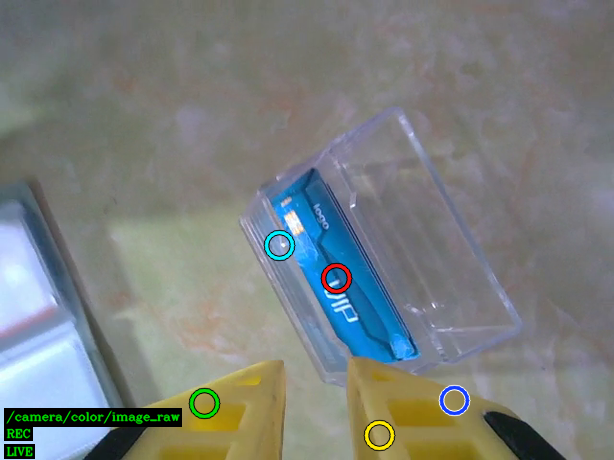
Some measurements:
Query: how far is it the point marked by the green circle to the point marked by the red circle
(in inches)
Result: 4.2 in
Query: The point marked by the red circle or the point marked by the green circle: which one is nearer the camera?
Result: the point marked by the green circle
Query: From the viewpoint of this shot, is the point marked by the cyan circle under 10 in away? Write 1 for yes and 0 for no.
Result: 1
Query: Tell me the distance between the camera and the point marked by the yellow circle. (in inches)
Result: 2.3 in
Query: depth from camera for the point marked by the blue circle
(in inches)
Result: 2.7 in
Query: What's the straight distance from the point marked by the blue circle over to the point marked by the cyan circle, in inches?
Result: 5.3 in
